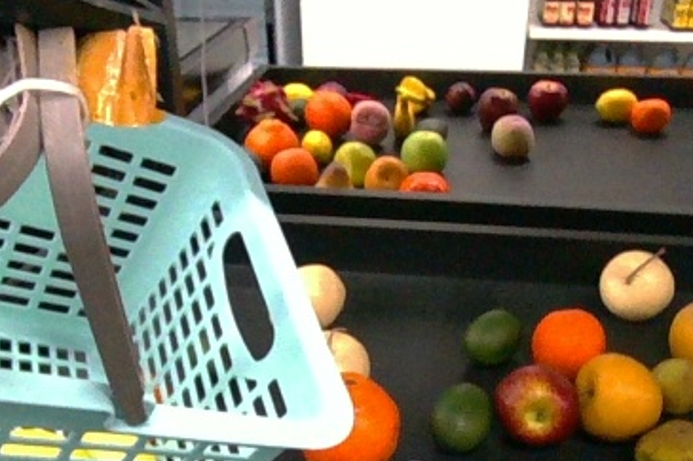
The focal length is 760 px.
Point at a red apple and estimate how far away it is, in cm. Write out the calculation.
Position in the image: (536, 397)
Endpoints: (494, 405), (578, 405)
Span in pixels = 578 - 494 = 84 px
Real span ~ 8.1 cm
Distance = focal length * real span / span in pixels = 760 * 8.1 / 84 = 73.3 cm
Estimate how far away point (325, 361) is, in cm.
41.6
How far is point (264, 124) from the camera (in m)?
1.460
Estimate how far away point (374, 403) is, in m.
0.694
